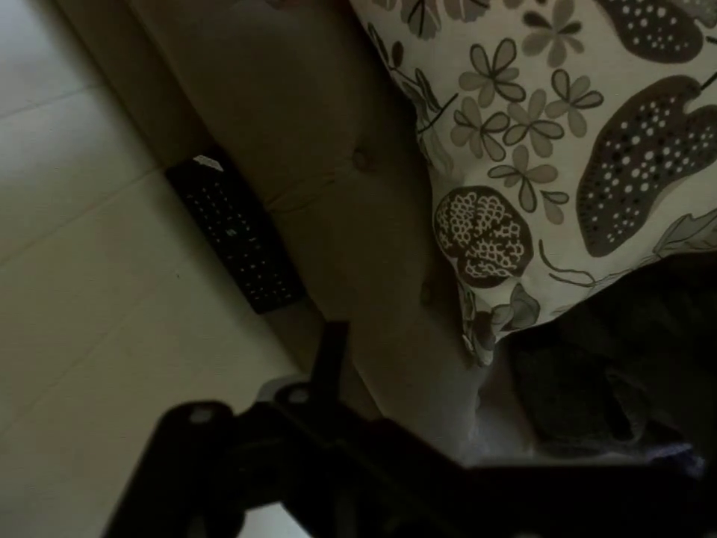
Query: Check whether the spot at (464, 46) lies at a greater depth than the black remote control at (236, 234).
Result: Nope.
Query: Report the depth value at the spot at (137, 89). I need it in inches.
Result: Estimated at 19.6 in.
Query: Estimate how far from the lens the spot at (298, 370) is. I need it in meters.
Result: It's about 0.630 m away.
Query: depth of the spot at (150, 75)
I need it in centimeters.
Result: It's about 48.9 cm away.
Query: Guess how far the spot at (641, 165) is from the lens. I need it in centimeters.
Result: Roughly 44.0 cm from the viewpoint.
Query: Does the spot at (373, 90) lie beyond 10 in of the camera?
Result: Yep.
